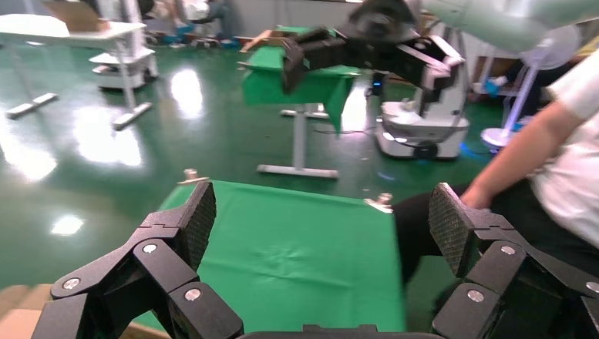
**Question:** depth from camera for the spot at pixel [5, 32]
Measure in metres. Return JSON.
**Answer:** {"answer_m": 2.41}

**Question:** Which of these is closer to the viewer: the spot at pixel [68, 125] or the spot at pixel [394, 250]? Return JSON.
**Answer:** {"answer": "spot at pixel [394, 250]"}

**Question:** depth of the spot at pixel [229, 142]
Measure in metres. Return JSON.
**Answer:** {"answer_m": 2.63}

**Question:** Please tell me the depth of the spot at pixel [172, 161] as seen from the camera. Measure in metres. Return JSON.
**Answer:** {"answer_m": 2.38}

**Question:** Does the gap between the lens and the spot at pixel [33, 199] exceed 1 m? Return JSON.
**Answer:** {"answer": true}

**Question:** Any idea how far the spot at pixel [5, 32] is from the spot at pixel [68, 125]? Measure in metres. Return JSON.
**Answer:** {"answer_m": 0.73}

